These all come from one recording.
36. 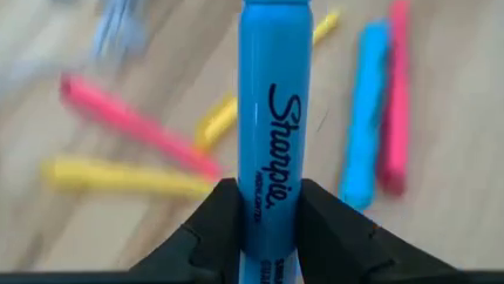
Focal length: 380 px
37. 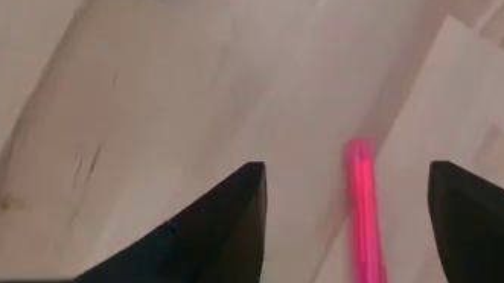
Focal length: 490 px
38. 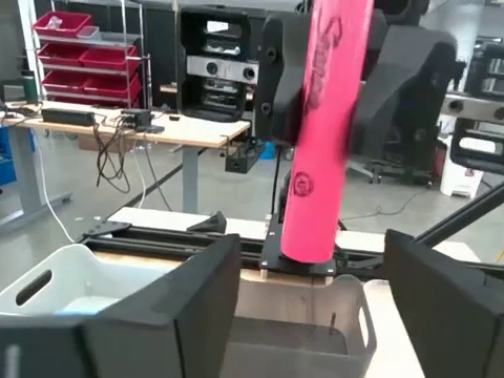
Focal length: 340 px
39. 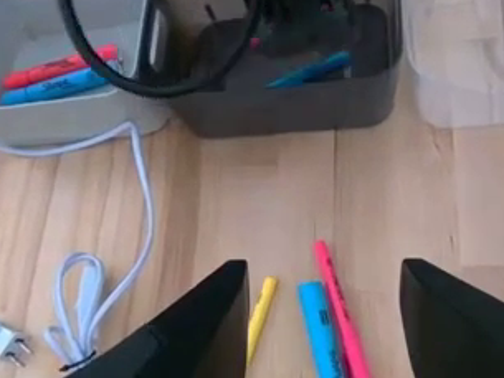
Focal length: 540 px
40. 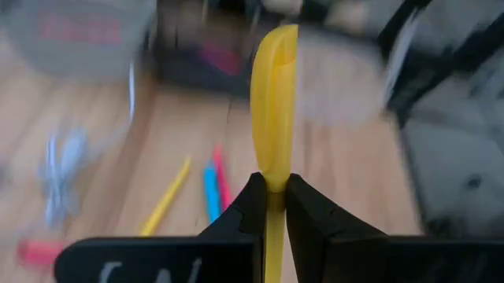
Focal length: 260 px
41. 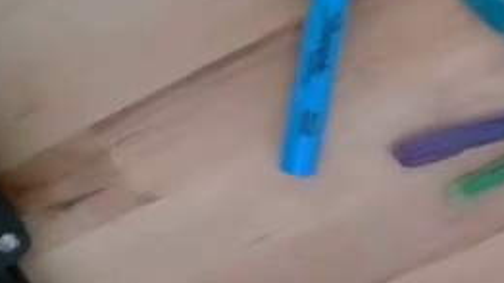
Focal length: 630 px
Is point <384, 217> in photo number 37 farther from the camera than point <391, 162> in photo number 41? nope
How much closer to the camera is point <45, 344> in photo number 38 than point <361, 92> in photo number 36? 195 millimeters
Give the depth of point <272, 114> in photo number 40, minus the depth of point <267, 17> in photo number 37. -109 millimeters
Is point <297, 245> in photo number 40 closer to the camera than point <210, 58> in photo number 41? yep
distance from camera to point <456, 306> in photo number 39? roughly 80 millimeters
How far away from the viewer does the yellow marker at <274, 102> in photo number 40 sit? roughly 92 millimeters
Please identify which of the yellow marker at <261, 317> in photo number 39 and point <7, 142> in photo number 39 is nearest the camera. the yellow marker at <261, 317> in photo number 39
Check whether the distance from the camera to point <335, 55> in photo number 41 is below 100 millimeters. nope
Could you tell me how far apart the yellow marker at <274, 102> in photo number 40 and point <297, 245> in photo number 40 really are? roughly 50 millimeters
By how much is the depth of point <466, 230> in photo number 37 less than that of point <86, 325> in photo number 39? 318 millimeters
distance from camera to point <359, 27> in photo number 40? roughly 639 millimeters
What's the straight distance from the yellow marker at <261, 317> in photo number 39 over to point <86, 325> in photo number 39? roughly 130 millimeters
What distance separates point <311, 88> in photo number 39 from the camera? roughly 368 millimeters
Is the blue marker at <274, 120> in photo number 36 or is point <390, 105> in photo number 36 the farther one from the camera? point <390, 105> in photo number 36
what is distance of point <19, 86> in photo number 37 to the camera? roughly 193 millimeters
